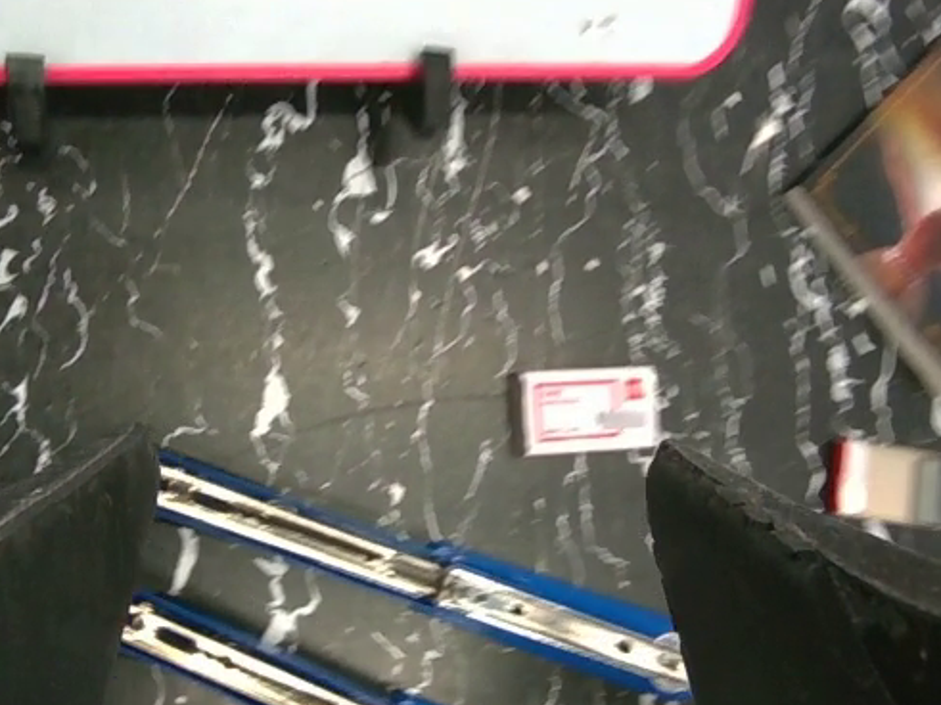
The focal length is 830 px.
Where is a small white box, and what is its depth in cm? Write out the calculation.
Position in the image: (589, 407)
Opposite edges: (586, 370), (590, 450)
Size in the image = √((590 - 586)² + (450 - 370)²) = 80 px
Actual size ≈ 3.8 cm
Depth = focal length · actual size / size in the image = 830 · 3.8 / 80 = 39.4 cm
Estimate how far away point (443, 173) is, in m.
0.39
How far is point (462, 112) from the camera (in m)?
0.40
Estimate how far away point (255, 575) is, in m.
0.35
